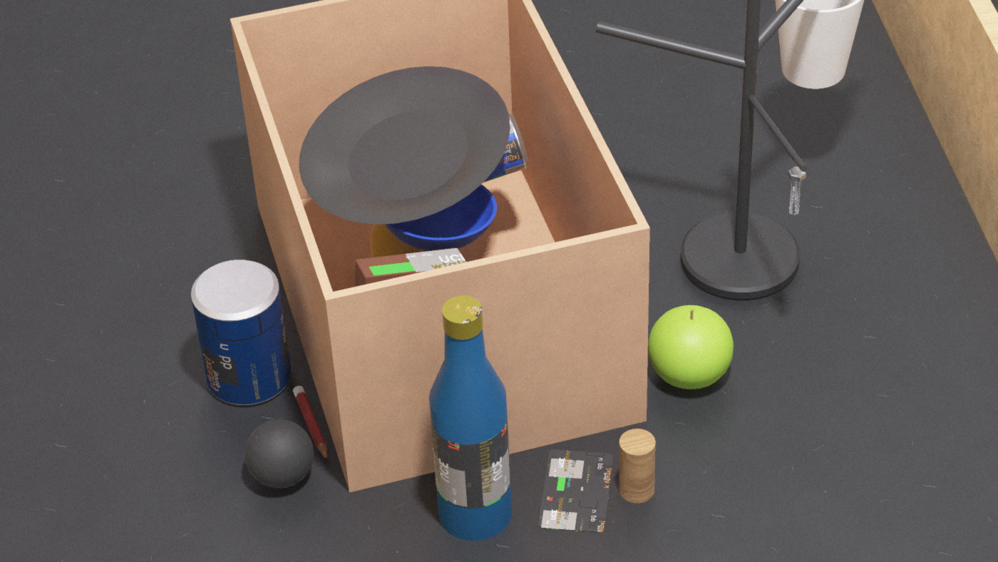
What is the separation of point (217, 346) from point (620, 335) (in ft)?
1.12

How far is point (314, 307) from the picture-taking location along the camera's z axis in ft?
5.68

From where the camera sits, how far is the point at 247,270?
182.1 centimetres

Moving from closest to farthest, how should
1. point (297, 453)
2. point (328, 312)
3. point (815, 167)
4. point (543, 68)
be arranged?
point (328, 312) < point (297, 453) < point (543, 68) < point (815, 167)

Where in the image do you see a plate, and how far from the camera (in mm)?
[404, 145], 1870 mm

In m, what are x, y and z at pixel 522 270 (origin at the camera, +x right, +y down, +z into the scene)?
(0.019, -0.008, 1.669)

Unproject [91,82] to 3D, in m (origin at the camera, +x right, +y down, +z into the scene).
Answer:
(-0.417, -0.203, 2.201)

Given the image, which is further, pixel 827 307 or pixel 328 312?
pixel 827 307

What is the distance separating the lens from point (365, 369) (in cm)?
169.1

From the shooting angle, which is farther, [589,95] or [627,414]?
[589,95]

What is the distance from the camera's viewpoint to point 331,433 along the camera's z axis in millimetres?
1819

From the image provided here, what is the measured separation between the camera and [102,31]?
2265mm

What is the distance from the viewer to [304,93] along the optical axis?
1968 mm

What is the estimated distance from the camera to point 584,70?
2.19 m

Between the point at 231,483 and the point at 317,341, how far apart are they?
144 mm

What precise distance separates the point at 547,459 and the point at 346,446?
17.4 cm

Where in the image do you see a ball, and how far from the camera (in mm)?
(279, 453), 1748 mm

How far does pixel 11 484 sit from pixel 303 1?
70.8 cm

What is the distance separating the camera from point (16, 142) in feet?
7.00
